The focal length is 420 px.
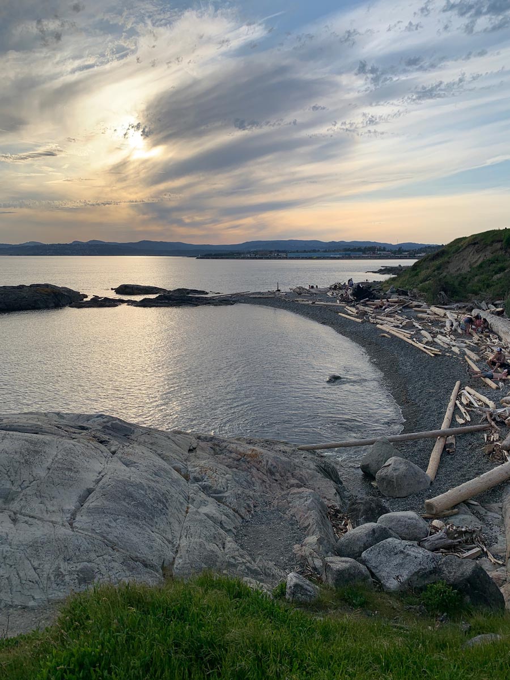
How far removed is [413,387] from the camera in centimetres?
2428

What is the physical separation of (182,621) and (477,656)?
3.45m

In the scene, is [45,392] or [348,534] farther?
[45,392]

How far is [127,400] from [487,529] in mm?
18756

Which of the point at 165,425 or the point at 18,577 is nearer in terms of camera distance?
the point at 18,577

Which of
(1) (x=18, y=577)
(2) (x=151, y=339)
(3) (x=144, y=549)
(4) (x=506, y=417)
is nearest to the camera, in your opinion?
(1) (x=18, y=577)

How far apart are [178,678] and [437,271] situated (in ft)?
194

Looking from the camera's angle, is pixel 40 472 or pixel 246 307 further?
pixel 246 307

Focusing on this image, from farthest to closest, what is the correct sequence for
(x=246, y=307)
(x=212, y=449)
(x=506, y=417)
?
(x=246, y=307) → (x=506, y=417) → (x=212, y=449)

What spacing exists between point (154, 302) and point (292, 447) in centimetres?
6135

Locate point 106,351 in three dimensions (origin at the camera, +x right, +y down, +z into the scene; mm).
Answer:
(-13292, 1038, 37938)

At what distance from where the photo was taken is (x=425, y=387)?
2353 centimetres

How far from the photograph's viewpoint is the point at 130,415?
21.4 metres

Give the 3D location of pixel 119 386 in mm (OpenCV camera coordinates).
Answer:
(-8666, 2949, 27109)

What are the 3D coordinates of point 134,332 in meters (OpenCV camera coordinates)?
(-13.46, -0.79, 47.47)

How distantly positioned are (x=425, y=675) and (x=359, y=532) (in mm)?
4582

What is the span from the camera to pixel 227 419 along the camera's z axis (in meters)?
20.7

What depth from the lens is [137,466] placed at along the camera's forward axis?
974 centimetres

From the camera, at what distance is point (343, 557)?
8.20 meters

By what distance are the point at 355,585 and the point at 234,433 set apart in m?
11.8

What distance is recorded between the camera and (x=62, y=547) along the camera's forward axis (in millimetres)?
6660

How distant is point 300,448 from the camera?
15789mm

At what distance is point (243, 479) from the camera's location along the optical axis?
11.6m
